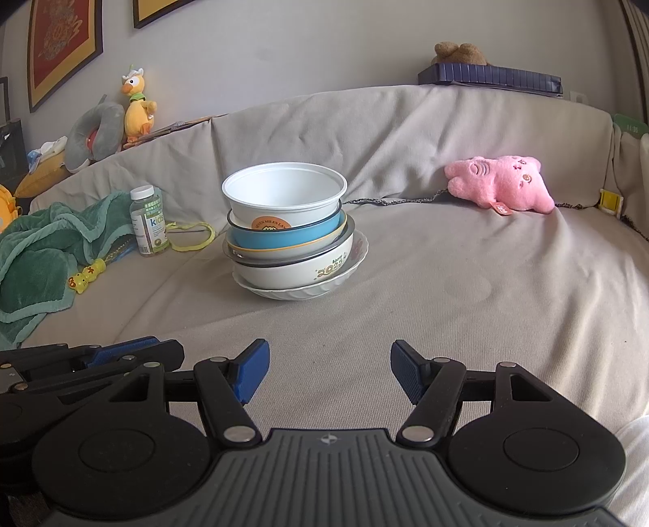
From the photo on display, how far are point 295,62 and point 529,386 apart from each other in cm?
99.7

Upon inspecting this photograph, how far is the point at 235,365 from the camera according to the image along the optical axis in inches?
3.81

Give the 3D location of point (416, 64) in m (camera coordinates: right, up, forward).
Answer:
(0.264, 0.633, 0.728)

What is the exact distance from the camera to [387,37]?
0.700 meters

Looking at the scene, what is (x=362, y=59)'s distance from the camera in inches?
29.33

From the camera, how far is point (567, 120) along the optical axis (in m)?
0.520

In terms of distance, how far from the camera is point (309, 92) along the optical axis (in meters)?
0.811

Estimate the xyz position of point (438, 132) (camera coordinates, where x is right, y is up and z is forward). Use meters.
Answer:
(0.250, 0.324, 0.608)

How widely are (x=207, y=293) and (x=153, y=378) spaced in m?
0.377

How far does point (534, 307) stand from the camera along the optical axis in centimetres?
29.1

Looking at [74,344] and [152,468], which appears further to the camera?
[74,344]

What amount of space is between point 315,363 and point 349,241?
14.7cm

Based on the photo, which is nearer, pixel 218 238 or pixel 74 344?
pixel 74 344

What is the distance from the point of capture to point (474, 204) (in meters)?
0.594

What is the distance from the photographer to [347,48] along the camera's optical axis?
2.406ft

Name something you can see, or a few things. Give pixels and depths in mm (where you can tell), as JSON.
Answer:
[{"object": "blue bowl", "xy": [283, 239], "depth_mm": 313}, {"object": "green towel", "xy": [44, 251]}, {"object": "white plate", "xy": [304, 292], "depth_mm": 349}, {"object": "pink plush", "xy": [501, 189], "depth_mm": 538}, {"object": "vitamin bottle", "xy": [149, 221], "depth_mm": 595}, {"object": "larger white bowl", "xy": [292, 273], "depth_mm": 330}]

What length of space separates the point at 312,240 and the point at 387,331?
0.125 m
